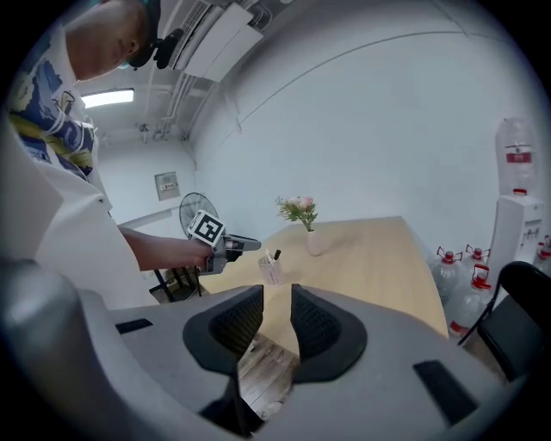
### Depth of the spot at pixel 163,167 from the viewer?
It's 214.3 cm away.

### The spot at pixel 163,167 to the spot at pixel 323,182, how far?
The distance is about 312.5 cm.

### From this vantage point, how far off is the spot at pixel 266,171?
138.3 cm or so.

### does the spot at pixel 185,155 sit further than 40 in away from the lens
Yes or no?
yes

